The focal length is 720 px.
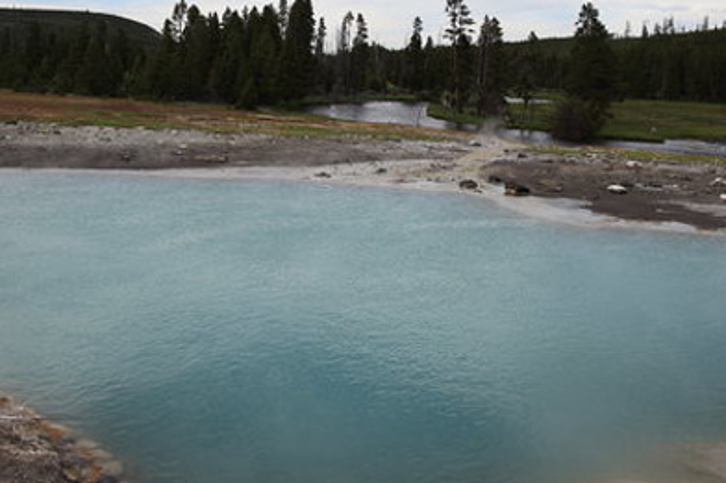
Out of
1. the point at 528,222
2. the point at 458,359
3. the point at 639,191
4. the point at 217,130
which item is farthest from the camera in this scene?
the point at 217,130

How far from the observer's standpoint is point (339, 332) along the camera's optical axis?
52.4 feet

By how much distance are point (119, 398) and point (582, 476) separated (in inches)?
294

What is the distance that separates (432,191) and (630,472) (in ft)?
74.3

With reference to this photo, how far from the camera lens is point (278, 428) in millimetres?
11783

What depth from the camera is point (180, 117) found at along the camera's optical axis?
57.0 m

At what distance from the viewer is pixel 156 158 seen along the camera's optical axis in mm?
37756

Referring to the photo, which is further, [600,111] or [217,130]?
[600,111]

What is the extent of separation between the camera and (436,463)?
10.8 meters

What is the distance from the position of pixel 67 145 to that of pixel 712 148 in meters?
49.7

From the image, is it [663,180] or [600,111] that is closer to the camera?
[663,180]

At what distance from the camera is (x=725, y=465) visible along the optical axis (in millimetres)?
10895

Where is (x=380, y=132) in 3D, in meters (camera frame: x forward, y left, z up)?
(51.57, -1.25, 8.01)

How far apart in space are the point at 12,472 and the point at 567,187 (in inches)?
1145

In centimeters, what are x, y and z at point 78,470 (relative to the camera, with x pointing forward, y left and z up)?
(984, 379, -302)

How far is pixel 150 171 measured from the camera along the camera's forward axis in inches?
1382

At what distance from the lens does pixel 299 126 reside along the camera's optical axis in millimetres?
53445

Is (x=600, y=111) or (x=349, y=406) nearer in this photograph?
(x=349, y=406)

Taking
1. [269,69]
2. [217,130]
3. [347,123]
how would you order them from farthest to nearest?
[269,69] > [347,123] > [217,130]

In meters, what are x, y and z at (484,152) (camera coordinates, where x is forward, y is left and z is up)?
(45.56, -7.71, 5.76)

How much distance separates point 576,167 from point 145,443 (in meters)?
33.0

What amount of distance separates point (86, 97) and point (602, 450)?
7651 cm

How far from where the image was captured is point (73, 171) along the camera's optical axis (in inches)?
1350
